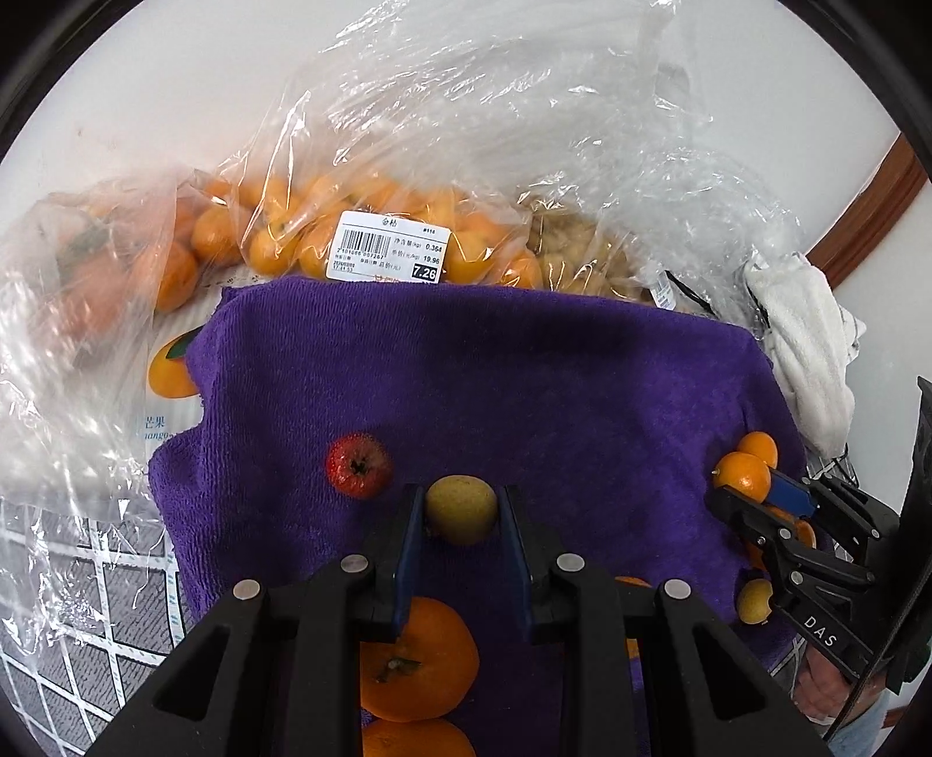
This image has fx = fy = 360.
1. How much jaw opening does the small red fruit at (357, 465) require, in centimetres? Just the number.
2.2
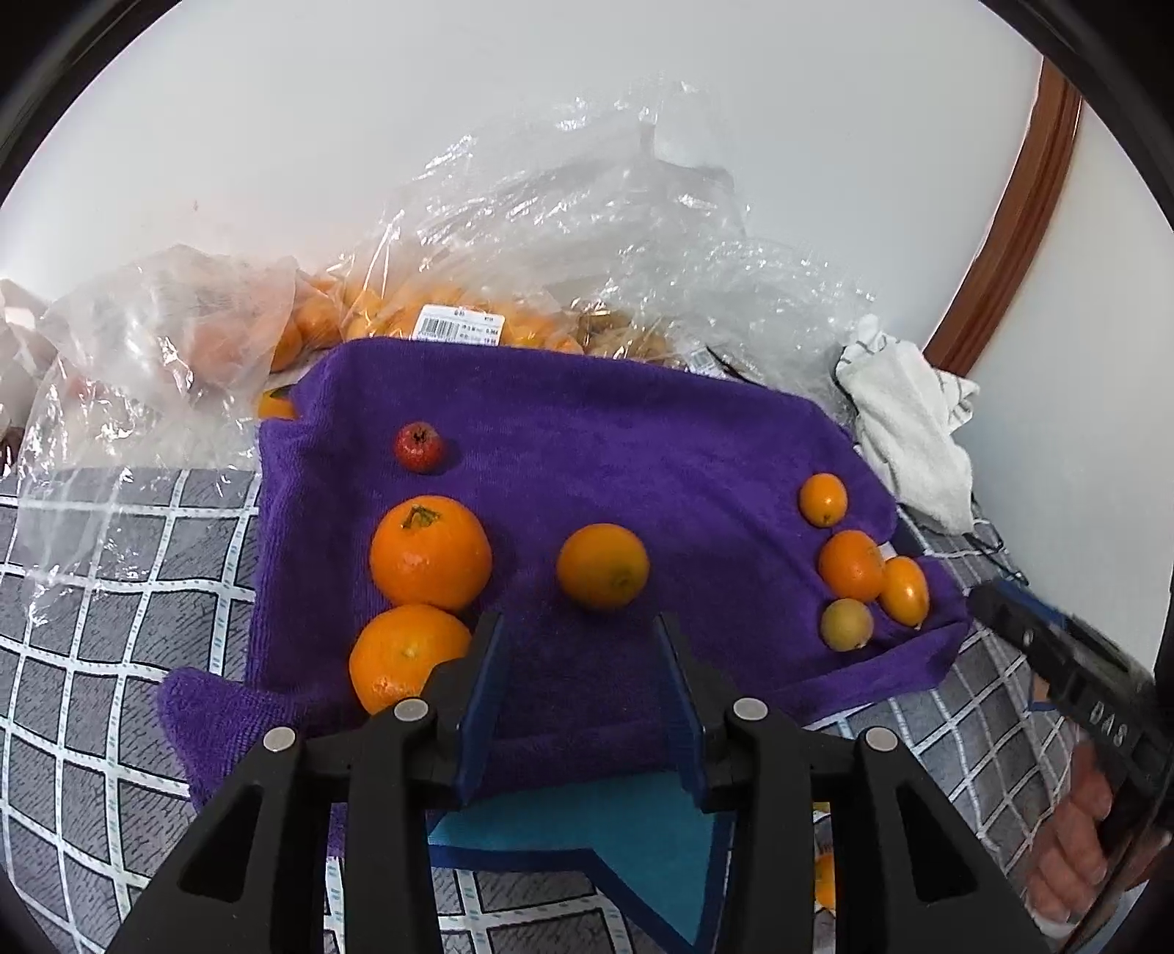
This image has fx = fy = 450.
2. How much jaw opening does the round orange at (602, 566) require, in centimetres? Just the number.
3.5
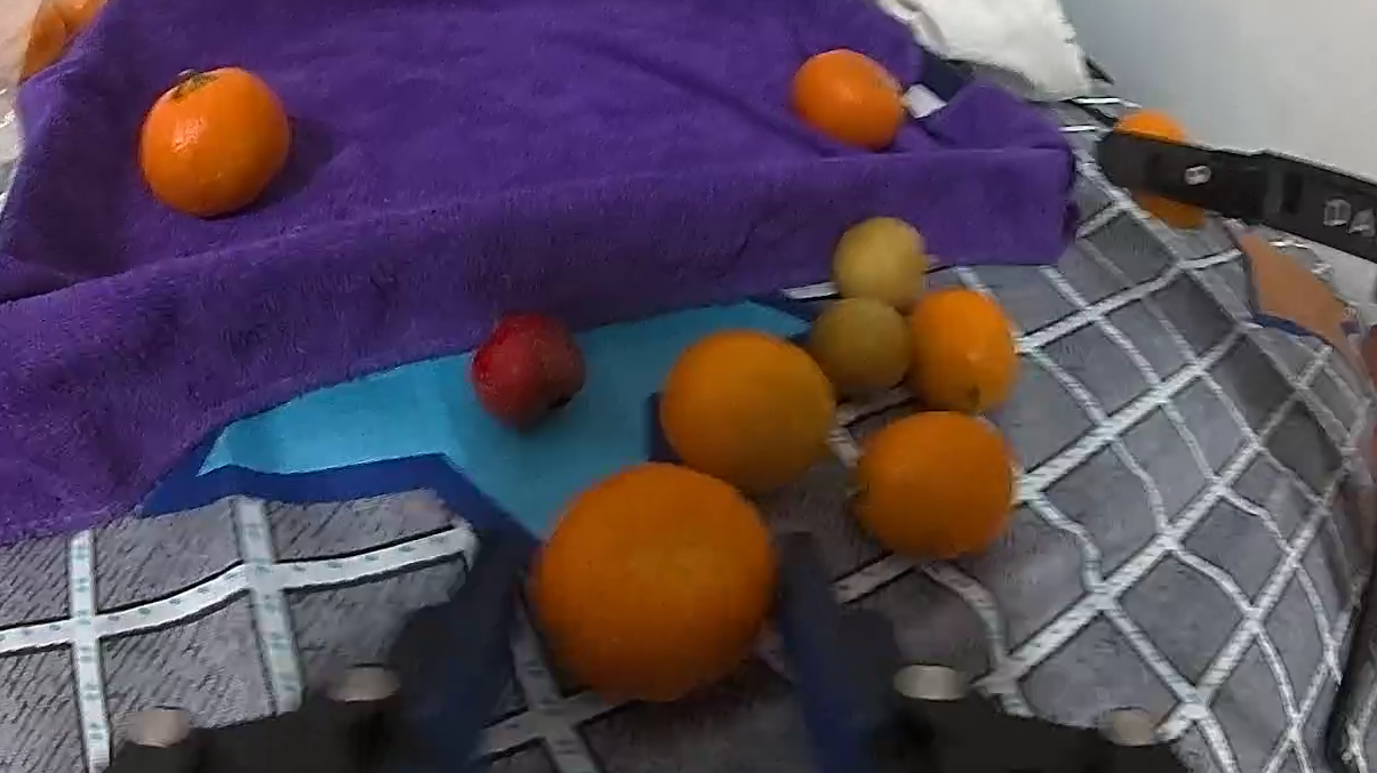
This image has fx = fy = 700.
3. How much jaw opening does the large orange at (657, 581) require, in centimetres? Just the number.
4.0
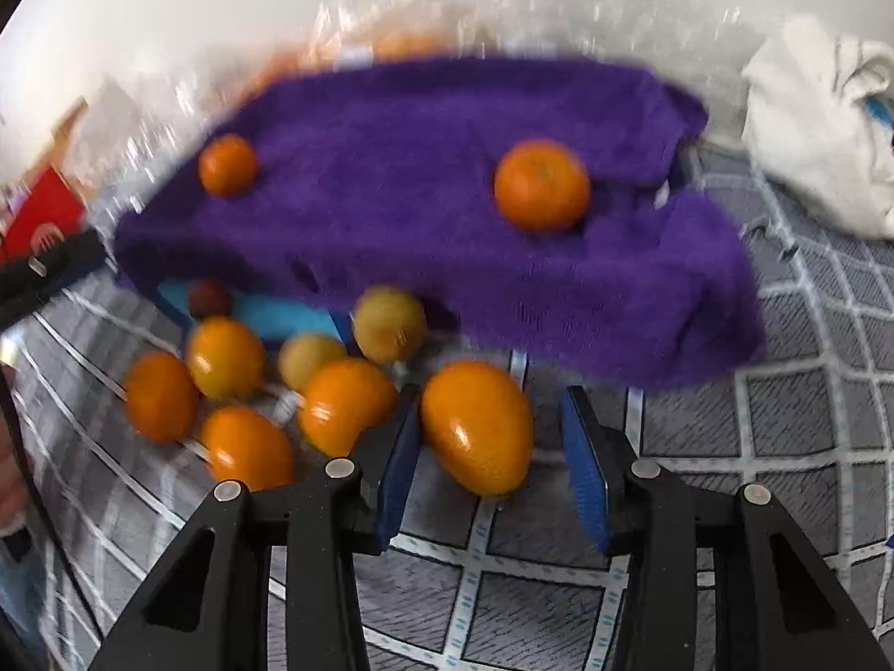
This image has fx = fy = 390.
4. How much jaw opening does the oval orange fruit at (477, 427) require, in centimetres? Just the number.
3.0
